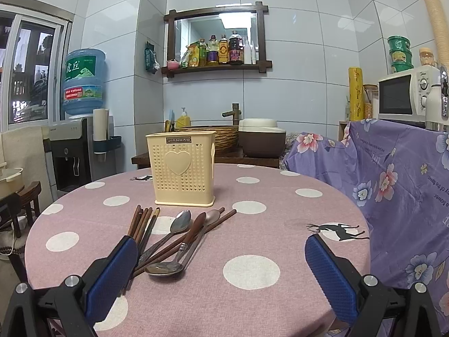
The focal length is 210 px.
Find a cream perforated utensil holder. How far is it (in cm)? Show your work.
Position in the image: (183, 172)
Edge pixels: (151, 168), (213, 168)
Span in the image = 213 − 151 = 62 px
Real span ≈ 13.3 cm
Distance = focal length × real span ÷ span in the image = 210 × 13.3 ÷ 62 = 45.0 cm
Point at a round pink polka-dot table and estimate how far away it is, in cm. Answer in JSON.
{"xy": [254, 315], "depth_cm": 17.3}
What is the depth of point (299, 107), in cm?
131.7
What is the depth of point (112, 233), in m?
0.326
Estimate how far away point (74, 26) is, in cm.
89.9
